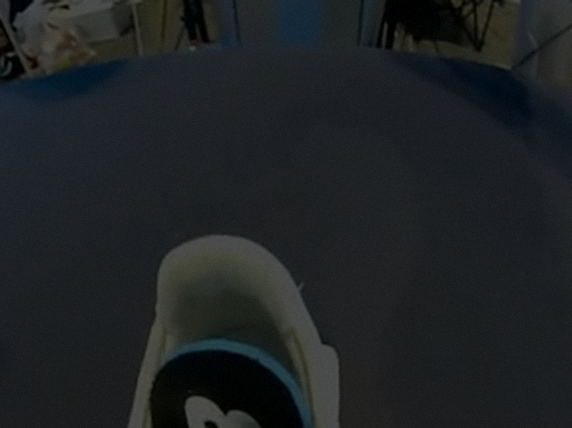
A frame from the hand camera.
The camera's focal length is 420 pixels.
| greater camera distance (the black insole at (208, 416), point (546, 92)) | point (546, 92) |
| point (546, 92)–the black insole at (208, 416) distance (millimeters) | 484 |
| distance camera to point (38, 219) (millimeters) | 297 |
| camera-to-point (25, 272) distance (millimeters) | 268 |
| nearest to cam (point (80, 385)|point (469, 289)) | point (80, 385) |
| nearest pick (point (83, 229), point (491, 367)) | point (491, 367) |
